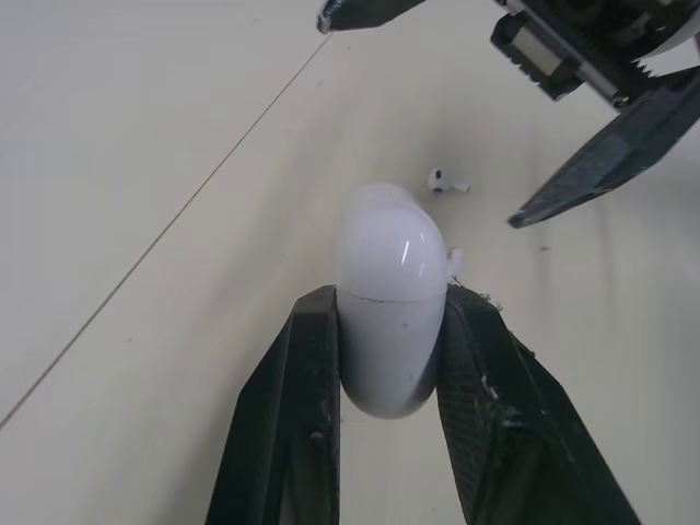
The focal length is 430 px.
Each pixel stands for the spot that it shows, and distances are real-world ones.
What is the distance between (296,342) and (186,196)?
0.772 feet

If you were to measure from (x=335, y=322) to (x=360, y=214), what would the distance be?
0.066 feet

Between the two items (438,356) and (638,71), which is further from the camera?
(638,71)

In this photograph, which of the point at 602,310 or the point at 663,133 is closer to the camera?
the point at 663,133

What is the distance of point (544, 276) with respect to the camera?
0.883 feet

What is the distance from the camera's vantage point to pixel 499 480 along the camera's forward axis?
0.063m

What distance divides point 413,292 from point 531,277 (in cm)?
21.9

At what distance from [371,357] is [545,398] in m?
0.029

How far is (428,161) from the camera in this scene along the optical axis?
32.2cm

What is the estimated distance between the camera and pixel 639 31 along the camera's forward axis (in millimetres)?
123

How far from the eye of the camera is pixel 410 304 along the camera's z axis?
2.89 inches

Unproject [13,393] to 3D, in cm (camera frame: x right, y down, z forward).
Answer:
(-15.5, 6.0, 19.4)

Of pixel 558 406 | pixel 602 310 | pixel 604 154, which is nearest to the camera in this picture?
pixel 558 406

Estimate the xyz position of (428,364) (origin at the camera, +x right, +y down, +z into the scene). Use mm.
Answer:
(14, 18, 78)

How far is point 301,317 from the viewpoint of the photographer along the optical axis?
74 millimetres

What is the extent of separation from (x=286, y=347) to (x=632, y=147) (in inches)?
3.80

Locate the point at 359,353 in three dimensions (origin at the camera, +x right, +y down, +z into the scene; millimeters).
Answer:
(1, 16, 78)

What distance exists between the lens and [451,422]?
0.241 ft

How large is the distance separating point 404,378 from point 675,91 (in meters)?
0.105

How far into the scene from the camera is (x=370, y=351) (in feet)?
0.250

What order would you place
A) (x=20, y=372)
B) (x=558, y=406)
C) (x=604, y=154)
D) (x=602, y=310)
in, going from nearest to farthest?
1. (x=558, y=406)
2. (x=604, y=154)
3. (x=20, y=372)
4. (x=602, y=310)

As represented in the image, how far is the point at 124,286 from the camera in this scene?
0.761ft
